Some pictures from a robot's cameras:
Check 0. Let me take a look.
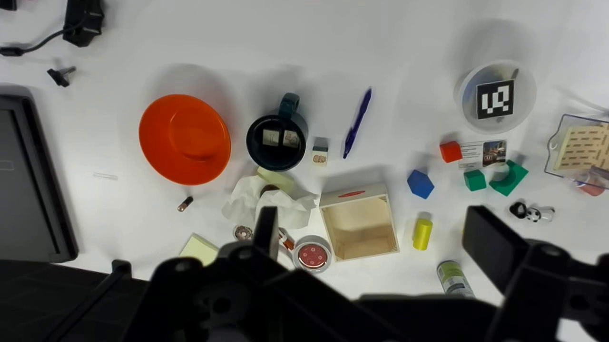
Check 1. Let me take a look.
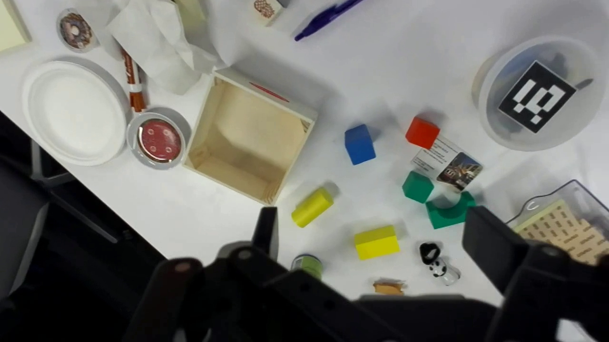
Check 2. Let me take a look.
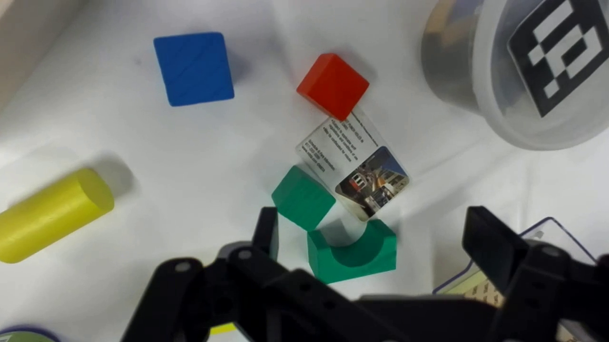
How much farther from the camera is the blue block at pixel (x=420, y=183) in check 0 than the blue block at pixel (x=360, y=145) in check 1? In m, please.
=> 0.220 m.
